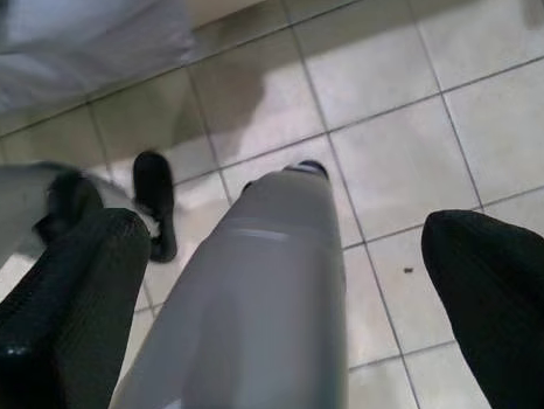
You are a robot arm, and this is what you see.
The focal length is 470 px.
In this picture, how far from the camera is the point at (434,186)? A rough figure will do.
Around 27 in.
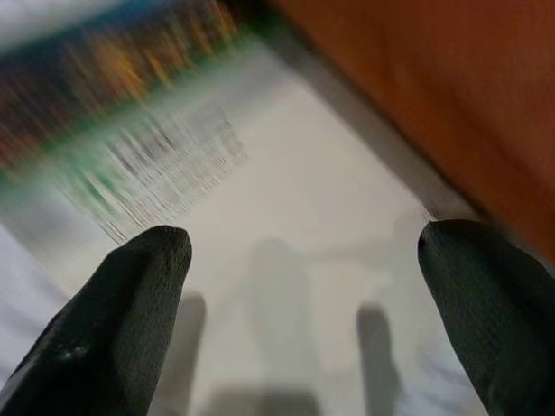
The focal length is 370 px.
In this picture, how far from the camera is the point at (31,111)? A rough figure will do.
Around 6 in.
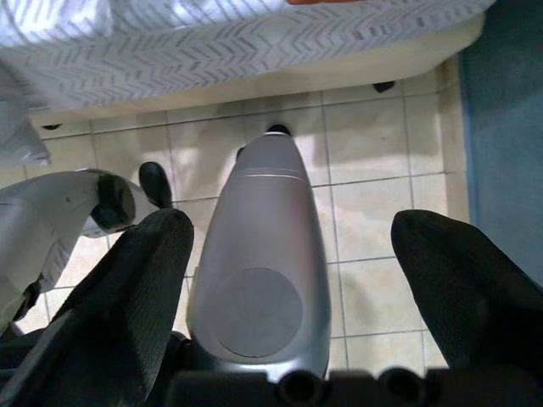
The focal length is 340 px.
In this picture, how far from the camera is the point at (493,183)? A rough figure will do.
Around 24 in.
